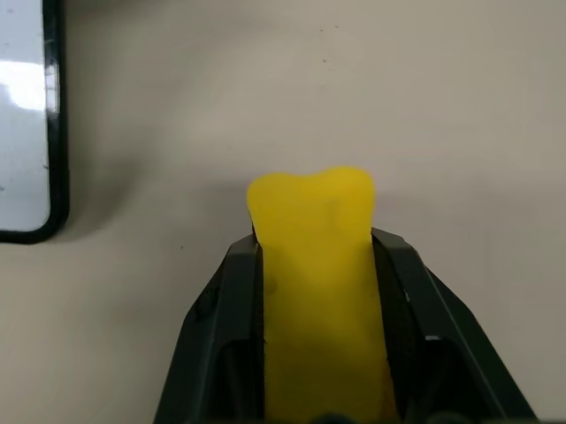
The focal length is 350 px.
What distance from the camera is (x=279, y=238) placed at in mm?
90

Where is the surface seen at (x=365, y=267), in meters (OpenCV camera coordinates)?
(0.022, 0.014, 0.087)

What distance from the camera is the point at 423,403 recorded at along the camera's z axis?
6.5 cm

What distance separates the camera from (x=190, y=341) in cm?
6.3

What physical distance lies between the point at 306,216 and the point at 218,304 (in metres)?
0.037

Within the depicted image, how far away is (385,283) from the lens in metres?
0.080

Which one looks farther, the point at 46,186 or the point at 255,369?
the point at 46,186

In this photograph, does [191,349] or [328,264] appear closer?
[191,349]

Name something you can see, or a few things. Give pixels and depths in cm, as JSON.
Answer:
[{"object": "yellow eraser", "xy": [313, 265], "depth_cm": 8.7}]

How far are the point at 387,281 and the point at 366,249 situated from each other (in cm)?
1.3

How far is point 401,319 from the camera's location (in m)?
0.069

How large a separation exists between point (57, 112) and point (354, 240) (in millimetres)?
83

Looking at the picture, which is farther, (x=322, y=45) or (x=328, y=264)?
(x=322, y=45)

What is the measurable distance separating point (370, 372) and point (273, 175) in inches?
2.29

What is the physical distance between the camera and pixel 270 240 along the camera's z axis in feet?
0.294

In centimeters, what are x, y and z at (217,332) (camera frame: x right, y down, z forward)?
(-1.1, 2.1, 6.1)

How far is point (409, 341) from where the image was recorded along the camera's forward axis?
66 mm

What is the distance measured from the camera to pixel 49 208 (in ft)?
0.293
